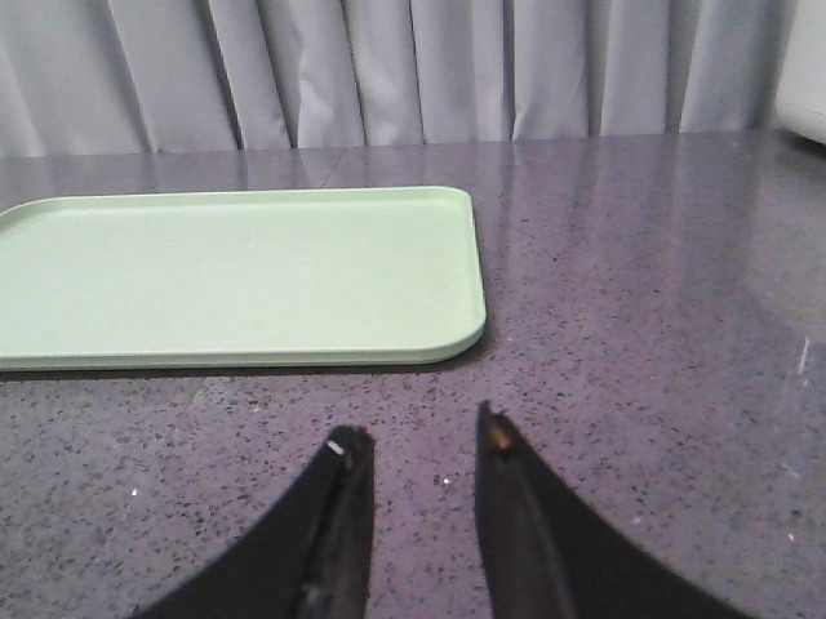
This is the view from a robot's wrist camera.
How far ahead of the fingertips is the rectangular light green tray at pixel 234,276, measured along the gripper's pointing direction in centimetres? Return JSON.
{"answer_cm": 28.3}

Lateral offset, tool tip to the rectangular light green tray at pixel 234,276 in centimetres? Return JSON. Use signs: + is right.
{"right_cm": -11.6}

